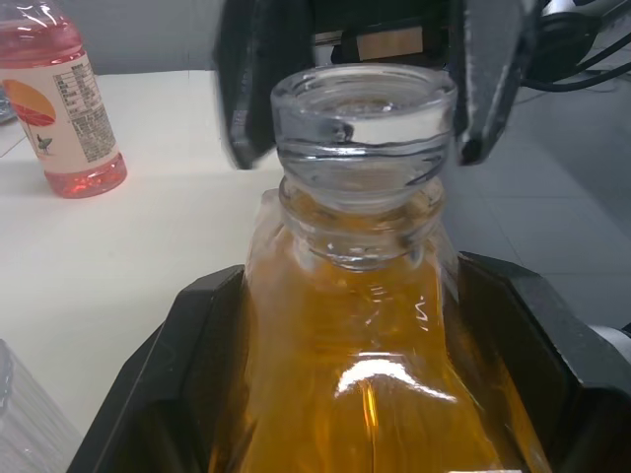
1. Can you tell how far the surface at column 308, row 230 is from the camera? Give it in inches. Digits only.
3.0
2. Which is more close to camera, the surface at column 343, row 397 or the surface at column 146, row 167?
surface at column 343, row 397
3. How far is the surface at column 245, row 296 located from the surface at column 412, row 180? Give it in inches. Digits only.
1.7
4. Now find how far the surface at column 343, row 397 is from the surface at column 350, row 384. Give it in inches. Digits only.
0.1
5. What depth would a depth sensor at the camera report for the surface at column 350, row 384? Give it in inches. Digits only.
2.7
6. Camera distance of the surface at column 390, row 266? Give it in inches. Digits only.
3.0
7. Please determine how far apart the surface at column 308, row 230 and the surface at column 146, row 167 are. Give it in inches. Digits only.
13.1
